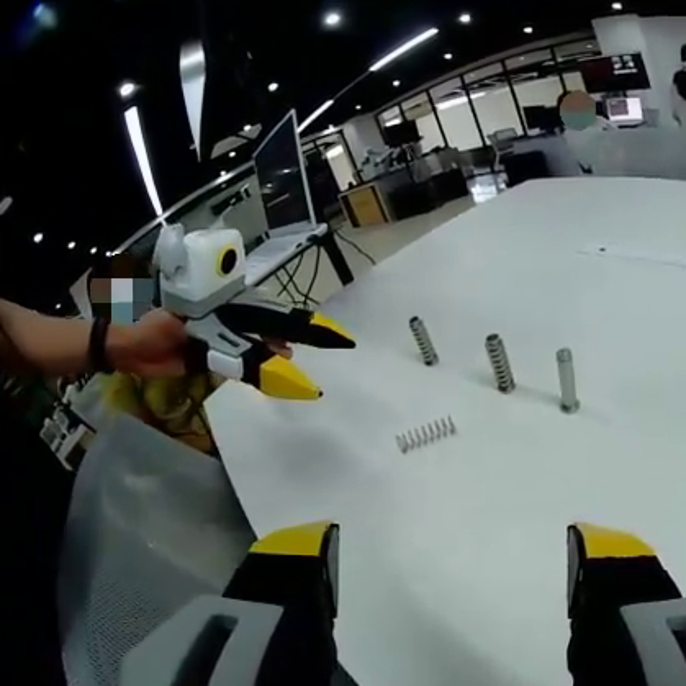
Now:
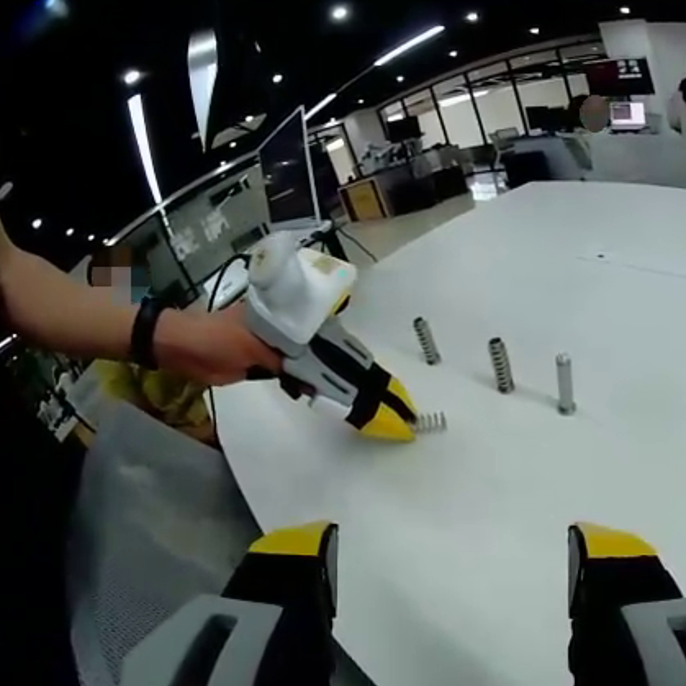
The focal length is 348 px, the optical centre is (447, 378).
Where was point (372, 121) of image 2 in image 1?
[370, 127]
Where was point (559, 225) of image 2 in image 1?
[558, 221]
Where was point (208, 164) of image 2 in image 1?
[208, 174]
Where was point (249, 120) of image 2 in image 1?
[247, 129]
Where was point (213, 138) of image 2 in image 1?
[212, 148]
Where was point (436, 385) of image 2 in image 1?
[434, 386]
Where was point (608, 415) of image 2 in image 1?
[612, 410]
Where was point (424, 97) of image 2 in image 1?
[421, 101]
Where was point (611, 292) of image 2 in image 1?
[612, 285]
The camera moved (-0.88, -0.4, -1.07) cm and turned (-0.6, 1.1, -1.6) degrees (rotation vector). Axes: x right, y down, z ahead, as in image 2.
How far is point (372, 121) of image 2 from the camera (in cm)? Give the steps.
Match in image 1: (370, 127)
Lens distortion: too large to triangulate
Depth by eye ≈ 488.8 cm
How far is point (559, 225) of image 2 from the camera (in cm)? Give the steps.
Match in image 1: (558, 221)
Lens distortion: too large to triangulate
Depth by eye ≈ 66.4 cm
